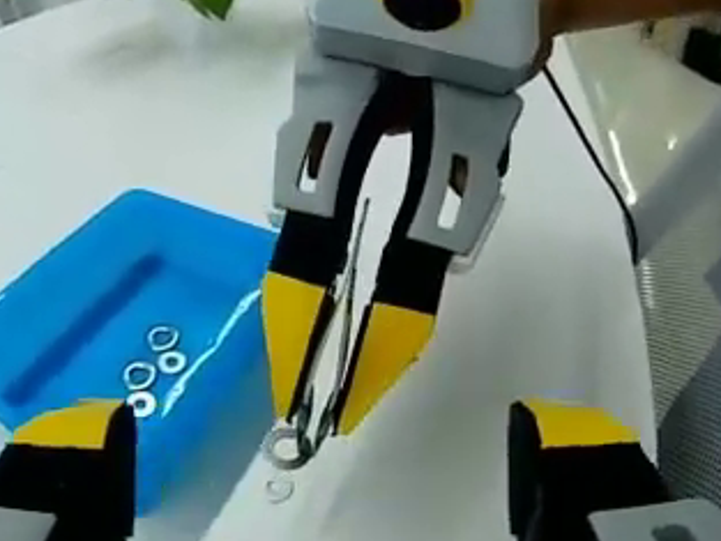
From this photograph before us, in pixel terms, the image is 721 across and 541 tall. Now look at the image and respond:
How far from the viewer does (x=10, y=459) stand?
0.072m

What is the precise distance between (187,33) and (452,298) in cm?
68.6

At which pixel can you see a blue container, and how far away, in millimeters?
[67, 311], 247 millimeters

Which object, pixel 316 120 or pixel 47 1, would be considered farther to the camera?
pixel 47 1

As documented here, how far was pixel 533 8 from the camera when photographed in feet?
0.395

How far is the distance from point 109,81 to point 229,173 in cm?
30.4

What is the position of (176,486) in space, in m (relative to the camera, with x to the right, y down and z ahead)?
(-0.082, 0.105, 0.201)

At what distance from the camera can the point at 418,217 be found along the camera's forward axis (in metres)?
0.158

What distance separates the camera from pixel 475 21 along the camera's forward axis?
0.407 feet

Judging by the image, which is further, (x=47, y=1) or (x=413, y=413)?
(x=47, y=1)

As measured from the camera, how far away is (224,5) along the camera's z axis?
57.1 centimetres

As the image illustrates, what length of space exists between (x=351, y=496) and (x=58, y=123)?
48.3 centimetres

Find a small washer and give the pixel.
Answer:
(289, 445)

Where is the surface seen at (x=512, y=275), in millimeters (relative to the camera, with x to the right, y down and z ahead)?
(109, 6, 339)

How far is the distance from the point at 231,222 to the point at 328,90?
0.129m

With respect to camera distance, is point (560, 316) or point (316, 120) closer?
point (316, 120)

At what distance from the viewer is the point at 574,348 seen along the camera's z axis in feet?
0.949

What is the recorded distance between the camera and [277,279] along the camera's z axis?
154 mm

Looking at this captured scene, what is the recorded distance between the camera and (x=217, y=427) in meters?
0.230
